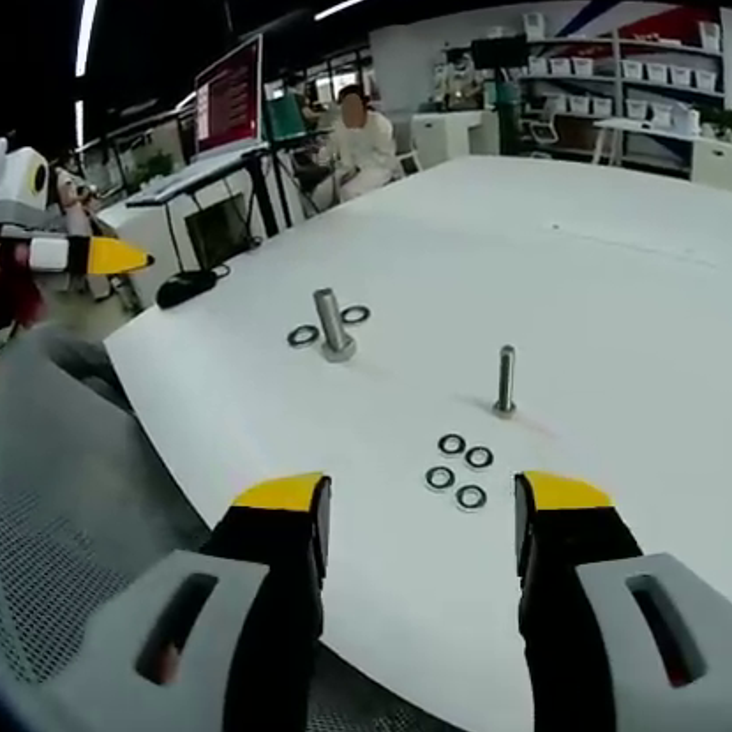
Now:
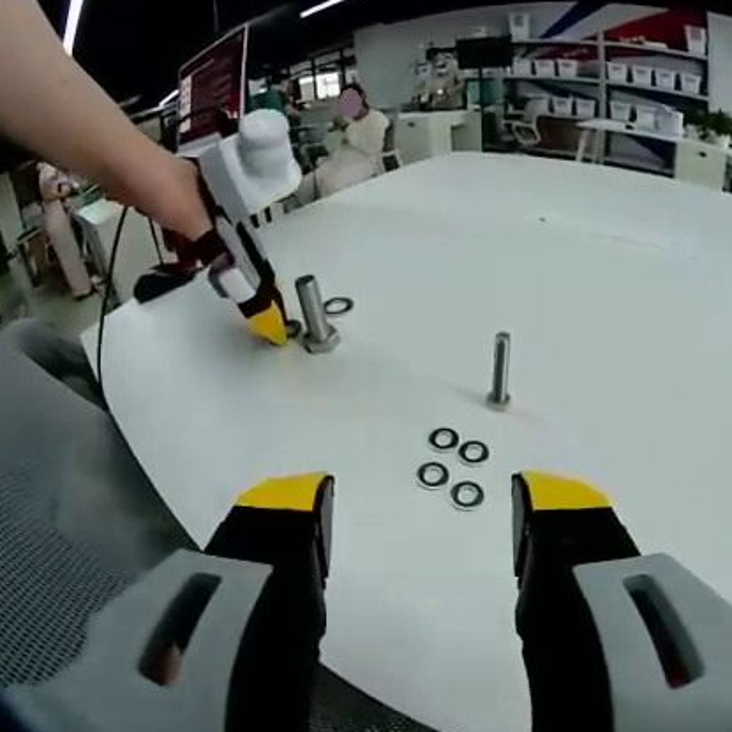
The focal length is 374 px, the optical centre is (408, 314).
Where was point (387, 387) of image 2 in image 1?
[400, 394]
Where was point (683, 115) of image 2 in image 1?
[699, 113]
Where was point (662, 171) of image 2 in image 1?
[679, 171]
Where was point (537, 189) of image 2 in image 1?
[551, 194]
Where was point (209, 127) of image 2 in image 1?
[226, 136]
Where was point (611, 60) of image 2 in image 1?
[626, 58]
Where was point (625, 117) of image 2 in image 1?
[641, 115]
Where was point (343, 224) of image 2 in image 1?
[360, 232]
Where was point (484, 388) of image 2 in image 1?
[490, 397]
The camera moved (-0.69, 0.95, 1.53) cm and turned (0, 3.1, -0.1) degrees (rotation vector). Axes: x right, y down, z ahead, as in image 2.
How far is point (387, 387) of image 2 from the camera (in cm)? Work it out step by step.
Same point in image 1: (400, 394)
Lens distortion: small
Without the rotation = (400, 394) rotated by (0, -3.1, 0.1) degrees = (380, 394)
Shift in x = 380 - 387 = -7 px, too small to triangulate
Depth by eye ≈ 28.3 cm
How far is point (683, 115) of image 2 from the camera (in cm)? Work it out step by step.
Same point in image 1: (699, 113)
Lens distortion: too large to triangulate
Depth by eye ≈ 212.1 cm
